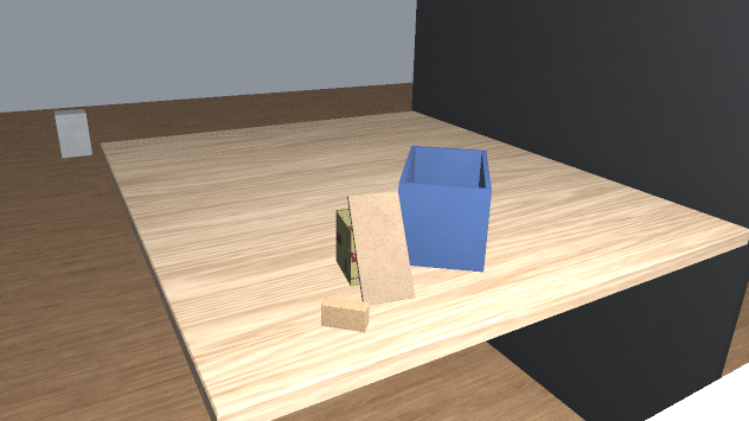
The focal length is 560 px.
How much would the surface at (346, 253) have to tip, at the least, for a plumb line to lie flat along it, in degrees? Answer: 0
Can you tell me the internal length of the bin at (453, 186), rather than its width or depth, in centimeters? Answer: 18.6
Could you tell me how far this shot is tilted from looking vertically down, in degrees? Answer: 68
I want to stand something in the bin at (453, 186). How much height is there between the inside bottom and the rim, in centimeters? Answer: 11.8
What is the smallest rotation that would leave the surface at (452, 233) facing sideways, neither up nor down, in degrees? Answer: 0
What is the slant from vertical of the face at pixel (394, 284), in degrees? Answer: 32
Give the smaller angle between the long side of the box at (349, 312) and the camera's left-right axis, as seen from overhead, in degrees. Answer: 13
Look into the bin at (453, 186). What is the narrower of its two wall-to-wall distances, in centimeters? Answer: 11.2
